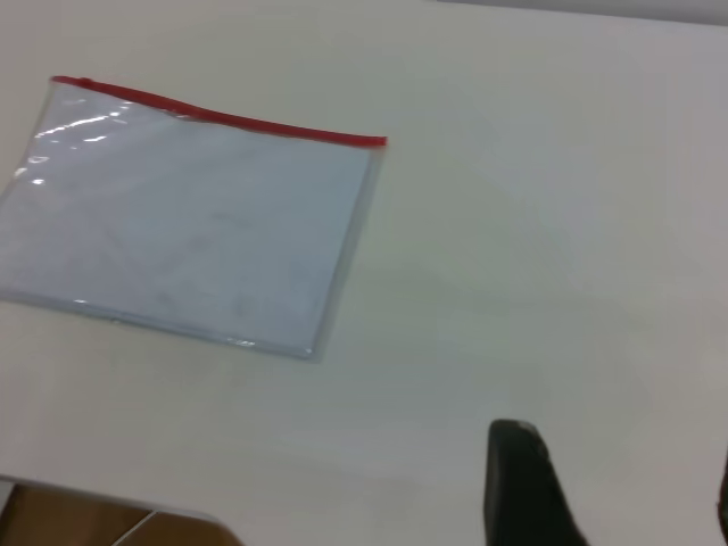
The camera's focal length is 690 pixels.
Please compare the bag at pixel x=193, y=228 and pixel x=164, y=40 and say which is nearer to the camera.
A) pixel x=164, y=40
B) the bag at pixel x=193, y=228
B
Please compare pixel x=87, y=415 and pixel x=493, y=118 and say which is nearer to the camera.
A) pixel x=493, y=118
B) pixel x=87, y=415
B
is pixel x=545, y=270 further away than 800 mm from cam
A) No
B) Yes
A
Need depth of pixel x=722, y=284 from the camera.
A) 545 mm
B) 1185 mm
A
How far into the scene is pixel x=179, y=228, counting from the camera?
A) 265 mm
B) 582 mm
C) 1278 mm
B
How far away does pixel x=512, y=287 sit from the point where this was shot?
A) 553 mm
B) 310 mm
A
